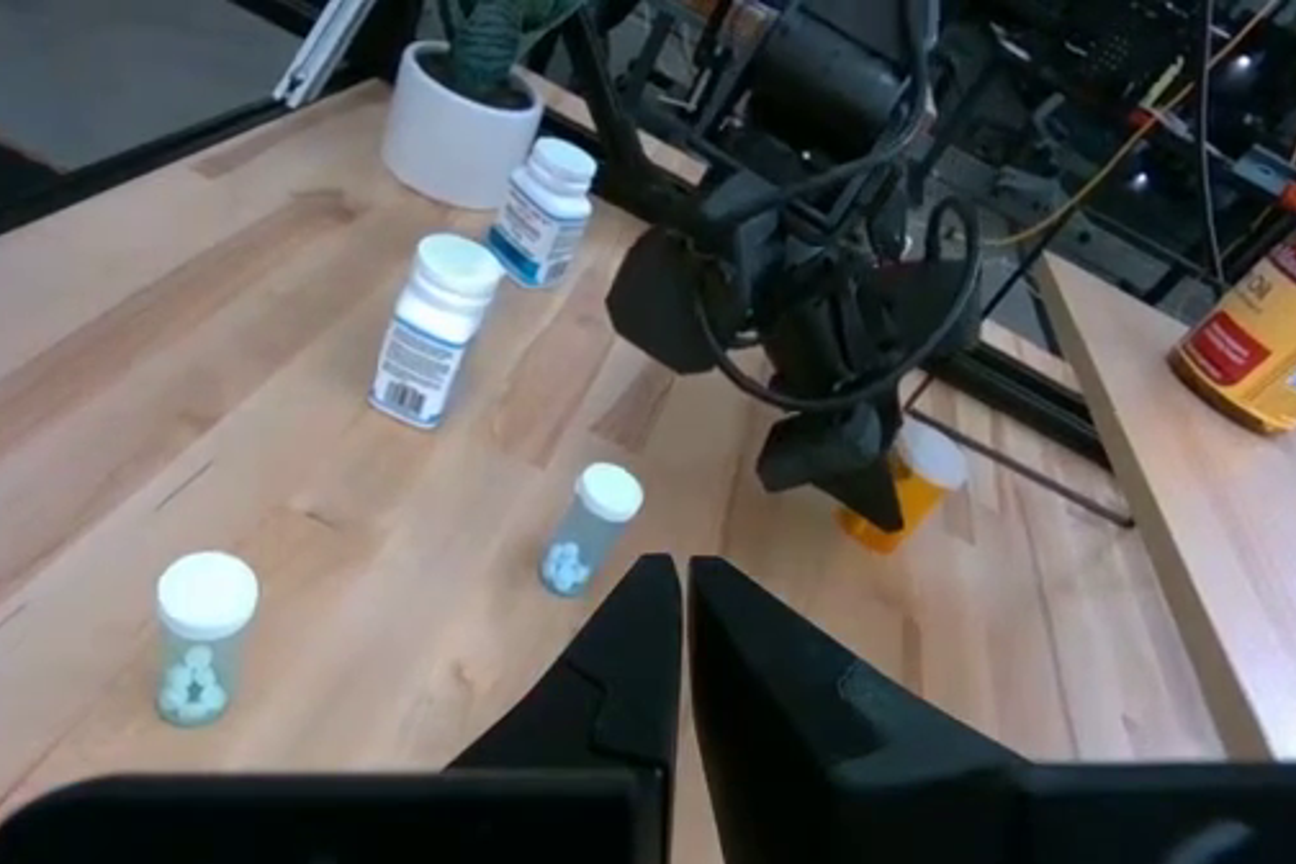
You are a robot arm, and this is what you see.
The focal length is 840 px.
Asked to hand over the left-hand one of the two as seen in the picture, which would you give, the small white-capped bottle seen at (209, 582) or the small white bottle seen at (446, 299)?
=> the small white-capped bottle
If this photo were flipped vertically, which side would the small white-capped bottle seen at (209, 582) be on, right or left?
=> left
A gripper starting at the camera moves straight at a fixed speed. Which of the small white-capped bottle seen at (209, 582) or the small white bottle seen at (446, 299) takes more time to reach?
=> the small white bottle
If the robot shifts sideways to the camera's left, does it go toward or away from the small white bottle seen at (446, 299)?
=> toward
